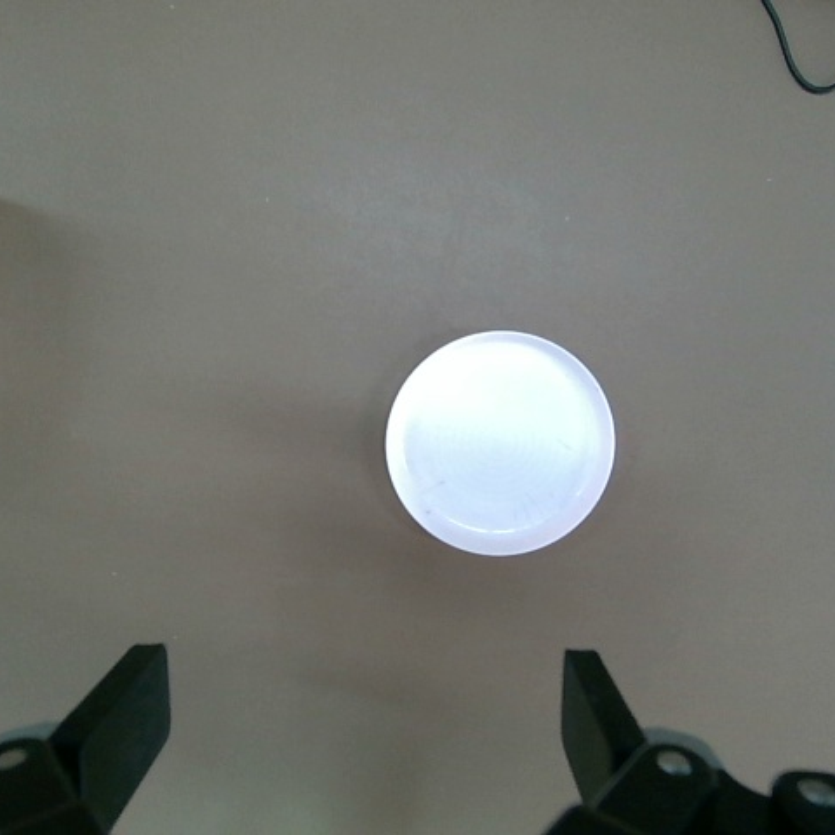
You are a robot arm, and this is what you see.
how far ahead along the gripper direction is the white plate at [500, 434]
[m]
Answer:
About 0.40 m along the axis.
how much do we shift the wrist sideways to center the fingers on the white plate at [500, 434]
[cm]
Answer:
It's 8 cm to the right.
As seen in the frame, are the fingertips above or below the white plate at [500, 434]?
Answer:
The fingertips appear below the white plate at [500, 434] in the frame.
